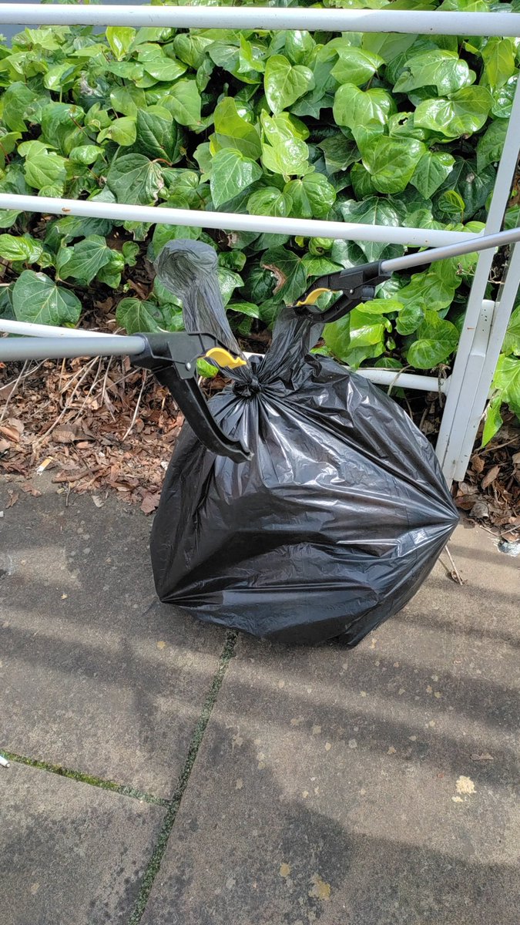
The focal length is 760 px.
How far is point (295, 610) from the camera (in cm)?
99.6
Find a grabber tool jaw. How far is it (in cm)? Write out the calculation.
Location: (185, 385)
Edge pixels: (164, 334), (235, 462)
Span in pixels = √((235 − 164)² + (462 − 334)²) = 146 px
True span ≈ 14.1 cm
Depth = focal length × true span ÷ span in pixels = 760 × 14.1 ÷ 146 = 73.4 cm
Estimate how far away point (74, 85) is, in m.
1.426
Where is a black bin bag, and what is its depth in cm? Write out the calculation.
Location: (295, 490)
Edge pixels: (201, 243), (353, 643)
Span in pixels = √((353 − 201)² + (643 − 243)²) = 428 px
True span ≈ 54.9 cm
Depth = focal length × true span ÷ span in pixels = 760 × 54.9 ÷ 428 = 97.5 cm
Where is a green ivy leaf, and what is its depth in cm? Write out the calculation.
Location: (435, 72)
Edge pixels: (398, 79), (472, 71)
Span in pixels = √((472 − 398)² + (79 − 71)²) = 74 px
True span ≈ 10.8 cm
Depth = focal length × true span ÷ span in pixels = 760 × 10.8 ÷ 74 = 110.9 cm
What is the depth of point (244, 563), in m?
0.997
